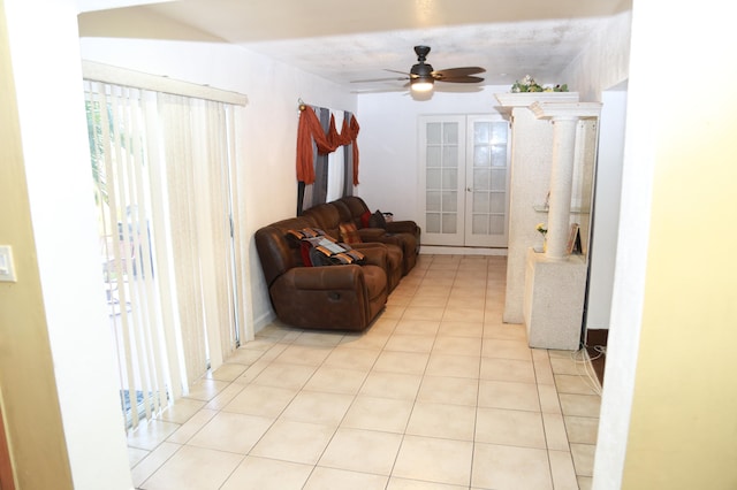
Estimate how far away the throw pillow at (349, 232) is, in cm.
608.2
